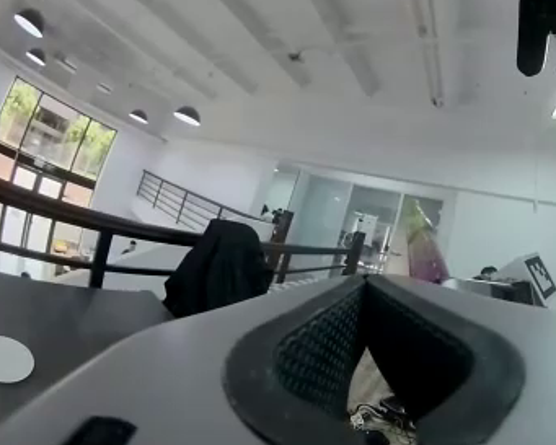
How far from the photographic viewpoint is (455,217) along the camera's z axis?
2630mm

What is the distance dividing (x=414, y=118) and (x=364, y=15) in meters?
1.749

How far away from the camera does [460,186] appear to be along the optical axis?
256.8 cm

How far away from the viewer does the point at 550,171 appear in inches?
68.95

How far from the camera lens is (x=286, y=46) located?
3189mm

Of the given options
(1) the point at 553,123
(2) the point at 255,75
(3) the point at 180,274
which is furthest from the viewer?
(2) the point at 255,75

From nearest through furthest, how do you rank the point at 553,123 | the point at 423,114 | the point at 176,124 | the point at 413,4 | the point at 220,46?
the point at 413,4, the point at 553,123, the point at 423,114, the point at 220,46, the point at 176,124

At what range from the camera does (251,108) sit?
16.674 feet

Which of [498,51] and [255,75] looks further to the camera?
[255,75]

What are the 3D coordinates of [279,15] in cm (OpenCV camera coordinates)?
(-17.3, -263.0, 257.6)

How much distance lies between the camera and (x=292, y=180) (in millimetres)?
5550

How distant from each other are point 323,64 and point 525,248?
3837 mm

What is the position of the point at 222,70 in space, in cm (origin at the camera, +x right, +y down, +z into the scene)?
(-117.8, -266.5, 414.1)

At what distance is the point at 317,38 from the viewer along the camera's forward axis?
2.715m

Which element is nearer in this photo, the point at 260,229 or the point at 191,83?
the point at 260,229

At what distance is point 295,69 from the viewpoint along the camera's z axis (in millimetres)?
3628

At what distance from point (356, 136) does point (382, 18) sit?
1.963 metres

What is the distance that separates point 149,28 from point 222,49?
140.0 centimetres

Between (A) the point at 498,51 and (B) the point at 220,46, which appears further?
(B) the point at 220,46

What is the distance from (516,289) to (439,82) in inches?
119.24

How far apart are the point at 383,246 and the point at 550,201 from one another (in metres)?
3.091

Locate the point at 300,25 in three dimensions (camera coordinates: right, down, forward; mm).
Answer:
(126, -2528, 2602)

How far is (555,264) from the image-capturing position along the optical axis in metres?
1.773
